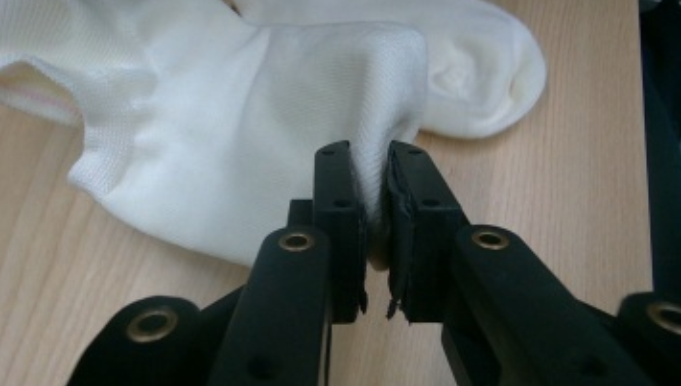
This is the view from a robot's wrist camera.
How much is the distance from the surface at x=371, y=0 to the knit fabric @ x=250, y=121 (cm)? 10.3cm
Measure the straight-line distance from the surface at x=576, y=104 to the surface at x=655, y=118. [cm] 9.2cm
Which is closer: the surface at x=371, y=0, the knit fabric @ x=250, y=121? The knit fabric @ x=250, y=121
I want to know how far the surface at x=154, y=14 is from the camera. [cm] 14.0cm
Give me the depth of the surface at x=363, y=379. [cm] 13.4cm
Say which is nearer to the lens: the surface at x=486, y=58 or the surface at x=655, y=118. The surface at x=486, y=58
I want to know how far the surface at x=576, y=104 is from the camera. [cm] 17.6cm
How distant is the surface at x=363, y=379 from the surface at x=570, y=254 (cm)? 8.6cm
